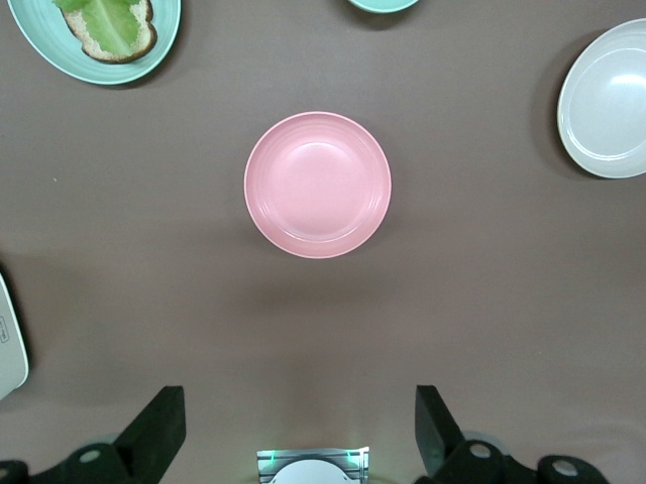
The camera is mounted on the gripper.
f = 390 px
The breadth of the pink plate at (317, 184) is about 198 mm.
Measured from the camera, the beige plate at (609, 100) is 516 mm away.
